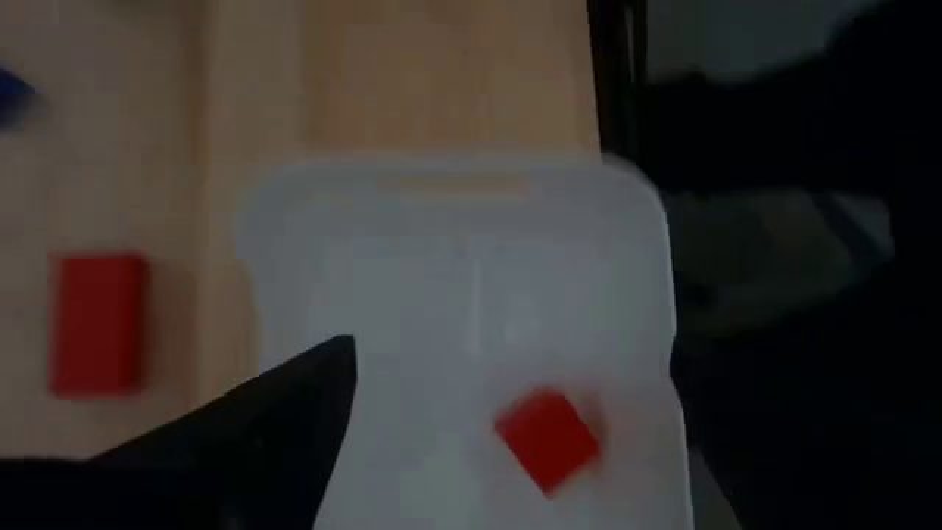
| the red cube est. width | 4 centimetres |
